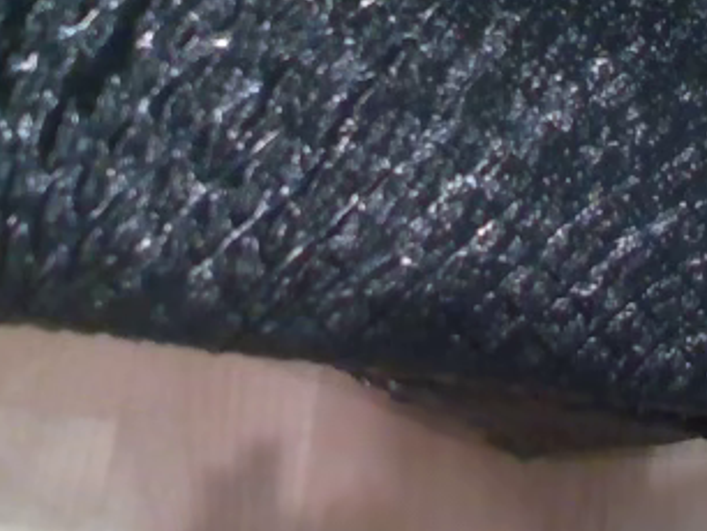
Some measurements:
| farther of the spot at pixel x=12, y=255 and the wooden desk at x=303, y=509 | The wooden desk at x=303, y=509 |
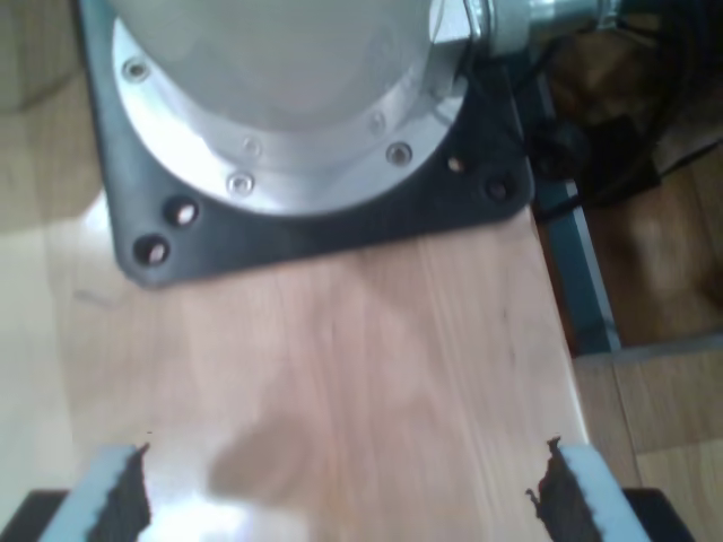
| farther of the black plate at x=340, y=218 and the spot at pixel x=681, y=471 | The spot at pixel x=681, y=471 |
